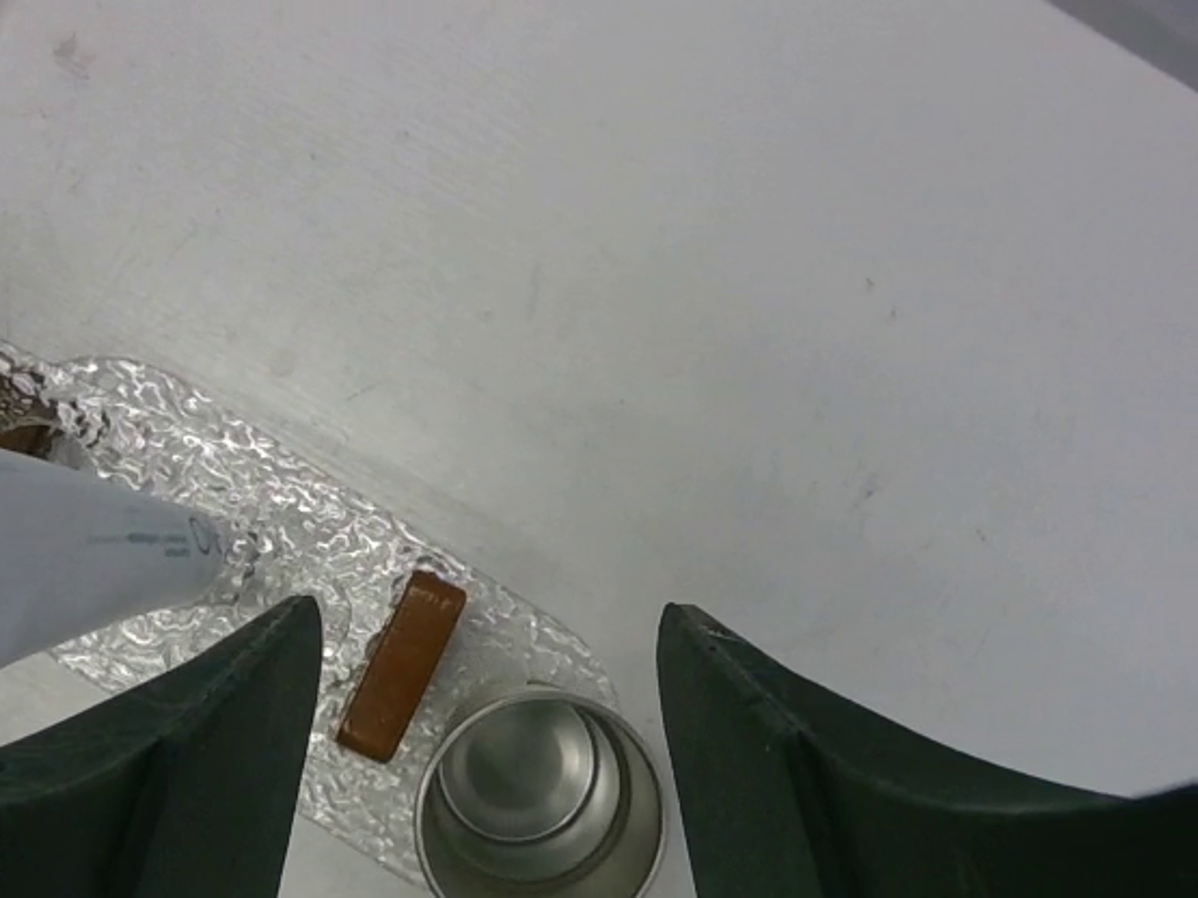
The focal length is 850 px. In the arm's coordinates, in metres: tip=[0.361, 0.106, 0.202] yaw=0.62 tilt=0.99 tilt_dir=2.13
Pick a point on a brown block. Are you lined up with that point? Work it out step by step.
Brown block: at (417, 631)
Where the gripper would land if lowered vertically: (456, 620)
Offset right in the picture ≈ -0.012 m
Offset up in the picture ≈ -0.004 m
Picture right, in the arm's axes = (cos(yaw), sin(yaw)) = (cos(0.62), sin(0.62)) = (0.814, 0.581)
Picture up, in the arm's axes = (-sin(yaw), cos(yaw)) = (-0.581, 0.814)
Move = offset right * picture right + offset up * picture up = -0.012 * (0.814, 0.581) + (-0.004) * (-0.581, 0.814) = (-0.007, -0.010) m
Target = tip + move = (0.361, 0.106) + (-0.007, -0.010) = (0.354, 0.096) m
Length of the move = sqrt((-0.007)^2 + (-0.010)^2) = 0.012 m
Lined up (within 0.02 m)? 0.012 < 0.02, so yes
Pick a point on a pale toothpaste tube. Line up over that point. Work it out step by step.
Pale toothpaste tube: at (55, 551)
Where the gripper would land if lowered vertically: (456, 620)
Offset right in the picture ≈ -0.091 m
Offset up in the picture ≈ 0.013 m
Picture right, in the arm's axes = (cos(yaw), sin(yaw)) = (cos(0.62), sin(0.62)) = (0.814, 0.581)
Picture up, in the arm's axes = (-sin(yaw), cos(yaw)) = (-0.581, 0.814)
Move = offset right * picture right + offset up * picture up = -0.091 * (0.814, 0.581) + 0.013 * (-0.581, 0.814) = (-0.082, -0.042) m
Target = tip + move = (0.361, 0.106) + (-0.082, -0.042) = (0.279, 0.064) m
Length of the move = sqrt((-0.082)^2 + (-0.042)^2) = 0.092 m
Already lined up (within 0.02 m)? 0.092 >= 0.02, so no
